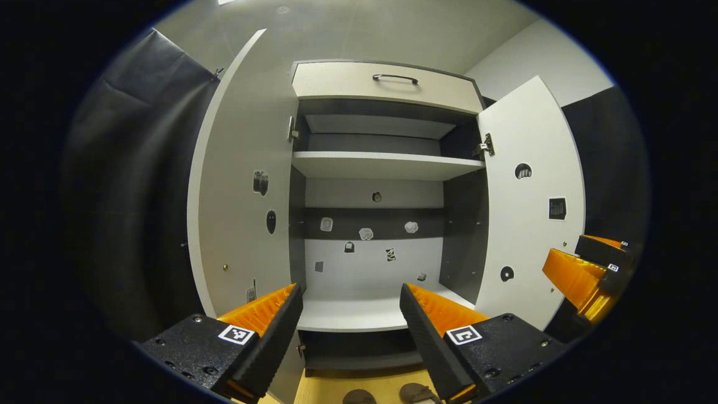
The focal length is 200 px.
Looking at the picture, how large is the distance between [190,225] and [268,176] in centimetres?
16.8

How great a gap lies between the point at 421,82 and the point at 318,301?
2.425 ft

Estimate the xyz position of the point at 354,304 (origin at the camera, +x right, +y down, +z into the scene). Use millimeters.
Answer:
(-10, 341, 510)

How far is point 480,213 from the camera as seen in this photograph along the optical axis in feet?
1.482

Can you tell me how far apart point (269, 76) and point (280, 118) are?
9.3 cm

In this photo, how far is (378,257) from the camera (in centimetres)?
64.6

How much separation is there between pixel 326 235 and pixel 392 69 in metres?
0.590

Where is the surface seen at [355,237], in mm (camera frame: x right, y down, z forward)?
(-11, 134, 645)

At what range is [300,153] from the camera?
396 mm

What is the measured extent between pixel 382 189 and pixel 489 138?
1.259 feet

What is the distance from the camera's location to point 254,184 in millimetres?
227

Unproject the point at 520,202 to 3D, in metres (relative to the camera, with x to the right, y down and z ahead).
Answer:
(0.324, 0.004, 0.303)

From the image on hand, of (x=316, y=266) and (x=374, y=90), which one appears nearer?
(x=374, y=90)

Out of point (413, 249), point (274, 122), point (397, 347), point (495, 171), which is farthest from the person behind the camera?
point (413, 249)

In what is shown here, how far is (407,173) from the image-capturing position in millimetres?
542

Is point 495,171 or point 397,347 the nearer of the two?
point 495,171

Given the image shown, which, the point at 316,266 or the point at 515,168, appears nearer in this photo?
the point at 515,168

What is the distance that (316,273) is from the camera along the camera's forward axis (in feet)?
2.061

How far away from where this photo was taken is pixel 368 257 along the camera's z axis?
64.4cm

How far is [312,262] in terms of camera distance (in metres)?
0.630

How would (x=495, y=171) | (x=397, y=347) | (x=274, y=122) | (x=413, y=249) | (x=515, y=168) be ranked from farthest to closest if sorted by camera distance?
(x=413, y=249) → (x=397, y=347) → (x=495, y=171) → (x=515, y=168) → (x=274, y=122)

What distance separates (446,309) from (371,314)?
430mm

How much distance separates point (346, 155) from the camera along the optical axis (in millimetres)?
403
